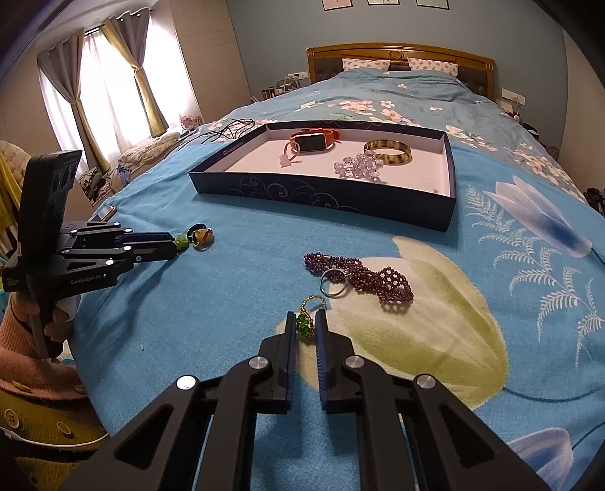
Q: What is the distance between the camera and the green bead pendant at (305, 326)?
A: 12.6 cm
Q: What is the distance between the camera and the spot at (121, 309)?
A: 16.4 cm
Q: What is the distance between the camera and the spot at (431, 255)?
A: 14.8 cm
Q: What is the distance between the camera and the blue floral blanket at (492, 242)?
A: 14.4 cm
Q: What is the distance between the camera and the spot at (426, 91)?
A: 107.5 cm
